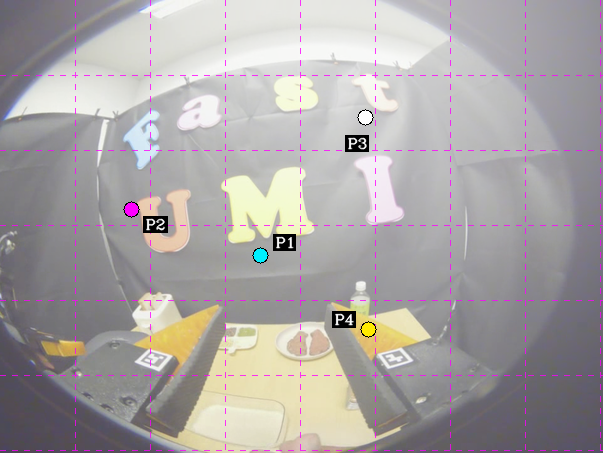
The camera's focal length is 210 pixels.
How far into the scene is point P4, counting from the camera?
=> 10.6 centimeters
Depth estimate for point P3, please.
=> 77.4 centimeters
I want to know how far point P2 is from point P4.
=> 108.8 centimeters
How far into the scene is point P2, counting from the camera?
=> 72.4 centimeters
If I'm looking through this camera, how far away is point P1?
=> 80.0 centimeters
